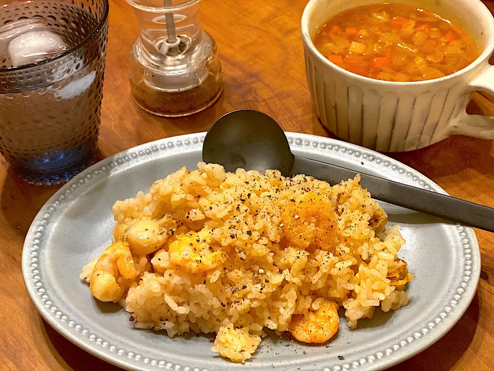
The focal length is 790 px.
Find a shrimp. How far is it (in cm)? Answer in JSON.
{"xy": [112, 272], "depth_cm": 40.0}
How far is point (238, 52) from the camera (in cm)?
58.6
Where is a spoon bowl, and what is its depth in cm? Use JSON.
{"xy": [247, 143], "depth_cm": 46.4}
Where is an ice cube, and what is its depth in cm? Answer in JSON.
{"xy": [35, 47], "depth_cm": 46.7}
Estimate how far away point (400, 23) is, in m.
0.512
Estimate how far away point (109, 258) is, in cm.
40.1
